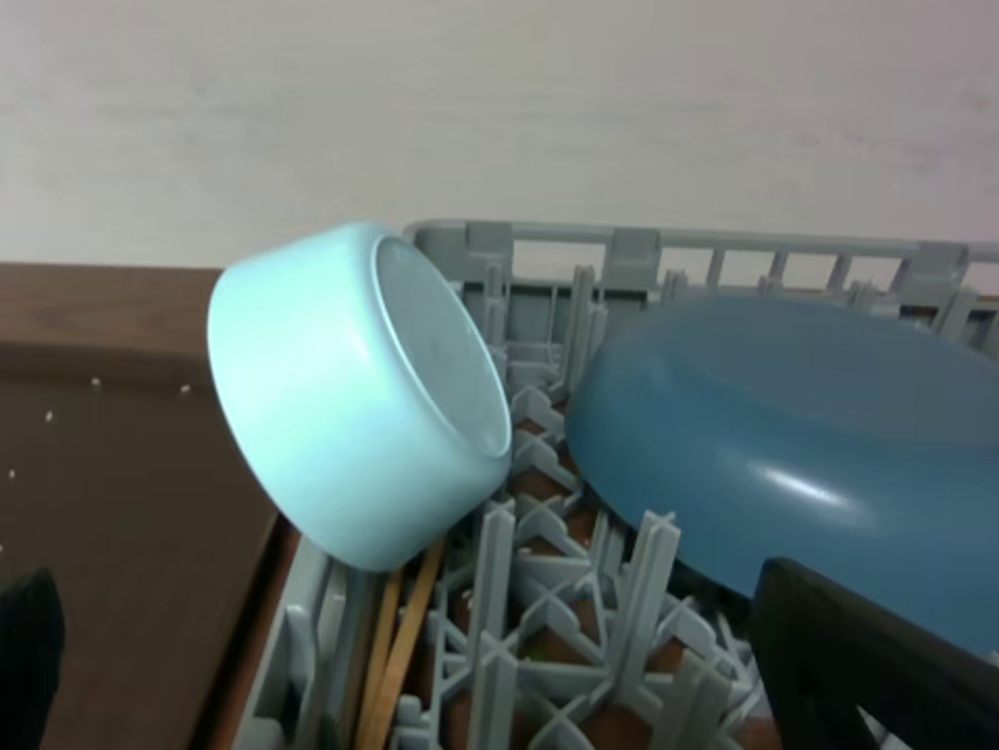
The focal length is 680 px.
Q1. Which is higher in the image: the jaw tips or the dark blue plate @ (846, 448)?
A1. the dark blue plate @ (846, 448)

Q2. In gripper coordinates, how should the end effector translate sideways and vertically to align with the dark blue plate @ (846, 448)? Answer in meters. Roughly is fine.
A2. 0.15 m to the right and 0.05 m down

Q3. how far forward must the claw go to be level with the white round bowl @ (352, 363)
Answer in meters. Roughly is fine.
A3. 0.10 m

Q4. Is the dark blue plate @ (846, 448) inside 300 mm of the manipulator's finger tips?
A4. yep

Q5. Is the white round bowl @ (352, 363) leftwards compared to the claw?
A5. yep

